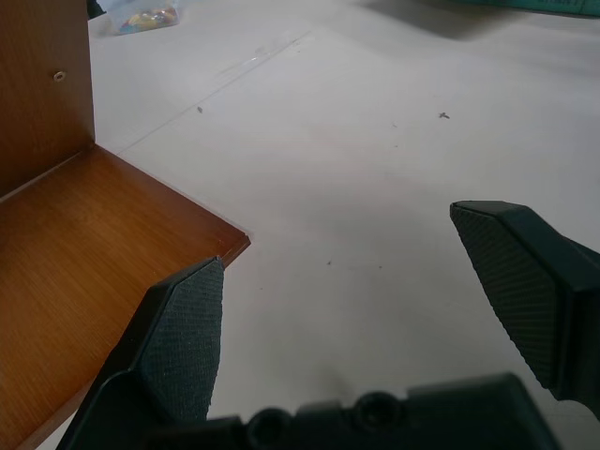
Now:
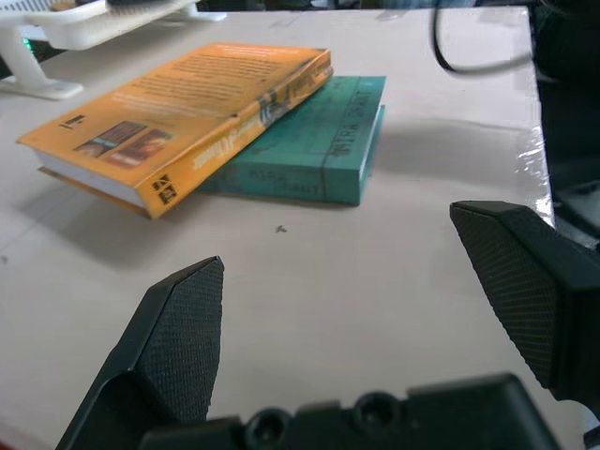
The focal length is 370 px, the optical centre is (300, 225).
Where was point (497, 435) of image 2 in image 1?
on the gripper
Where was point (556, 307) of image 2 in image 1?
on the gripper
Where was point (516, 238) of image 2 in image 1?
on the gripper
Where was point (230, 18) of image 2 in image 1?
out of view
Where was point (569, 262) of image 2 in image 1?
on the gripper
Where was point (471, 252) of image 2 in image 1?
on the gripper
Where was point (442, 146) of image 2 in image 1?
out of view
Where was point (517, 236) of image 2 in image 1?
on the gripper
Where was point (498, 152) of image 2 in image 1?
out of view
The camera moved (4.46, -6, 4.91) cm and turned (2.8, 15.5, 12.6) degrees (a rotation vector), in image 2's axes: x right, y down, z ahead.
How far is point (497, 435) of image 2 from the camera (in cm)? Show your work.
Same point in image 1: it moves with the camera, so can't triangulate
Depth ~ 4.2 cm
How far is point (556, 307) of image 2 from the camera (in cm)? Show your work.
Same point in image 1: it moves with the camera, so can't triangulate
Depth ~ 6.2 cm
